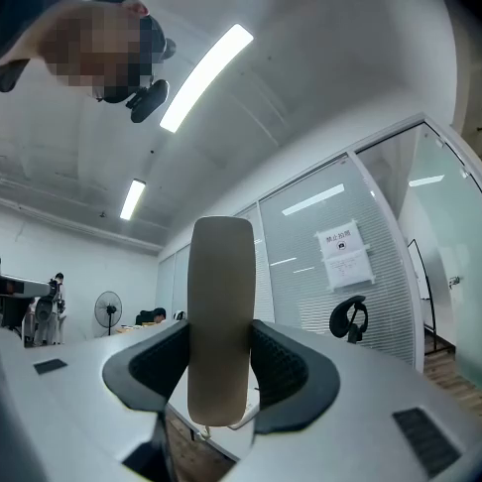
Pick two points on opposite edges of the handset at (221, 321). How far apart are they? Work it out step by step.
Physical size: about 4.2 cm
Opposite edges: (188, 321), (251, 321)
Size in the image = 251 - 188 = 63 px
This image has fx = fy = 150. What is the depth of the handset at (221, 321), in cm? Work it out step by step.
Depth = focal length * physical size / size in the image = 150 * 4.2 / 63 = 10.0 cm
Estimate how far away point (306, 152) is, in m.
1.292
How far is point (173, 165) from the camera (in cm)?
248.3
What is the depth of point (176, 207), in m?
3.569
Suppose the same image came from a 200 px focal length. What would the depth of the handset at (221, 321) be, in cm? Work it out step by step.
Depth = focal length * physical size / size in the image = 200 * 4.2 / 63 = 13.3 cm
